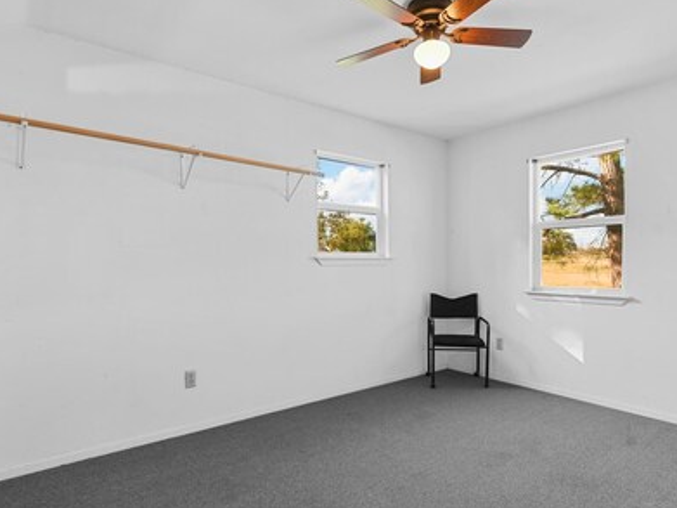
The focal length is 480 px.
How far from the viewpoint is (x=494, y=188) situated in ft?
15.0

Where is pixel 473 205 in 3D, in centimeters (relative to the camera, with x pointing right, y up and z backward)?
(136, 48, -477)

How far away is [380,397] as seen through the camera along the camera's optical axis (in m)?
4.05

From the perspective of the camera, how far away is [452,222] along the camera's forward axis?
4.99 meters

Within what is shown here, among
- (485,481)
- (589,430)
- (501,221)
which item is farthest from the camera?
(501,221)

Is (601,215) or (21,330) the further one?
(601,215)

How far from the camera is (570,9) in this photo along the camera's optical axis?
2434 mm

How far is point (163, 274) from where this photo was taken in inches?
126

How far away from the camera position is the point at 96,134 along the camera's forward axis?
2811mm

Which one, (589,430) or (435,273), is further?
(435,273)

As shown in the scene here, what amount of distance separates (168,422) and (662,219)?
12.2 ft

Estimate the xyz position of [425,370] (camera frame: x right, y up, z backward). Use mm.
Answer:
(889, -1180, -4838)

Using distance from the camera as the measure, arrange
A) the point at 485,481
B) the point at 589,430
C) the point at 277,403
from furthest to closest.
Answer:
the point at 277,403 → the point at 589,430 → the point at 485,481

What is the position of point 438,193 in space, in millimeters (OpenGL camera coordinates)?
(1051, 623, -4970)

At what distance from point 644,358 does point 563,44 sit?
2301mm

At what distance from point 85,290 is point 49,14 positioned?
149 centimetres

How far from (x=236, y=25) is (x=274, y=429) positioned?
8.31 ft

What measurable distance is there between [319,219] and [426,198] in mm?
1314

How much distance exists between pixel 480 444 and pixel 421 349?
6.02 feet

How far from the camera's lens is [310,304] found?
395 cm

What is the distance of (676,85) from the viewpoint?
3299 millimetres

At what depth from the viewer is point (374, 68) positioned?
128 inches

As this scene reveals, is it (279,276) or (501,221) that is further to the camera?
(501,221)
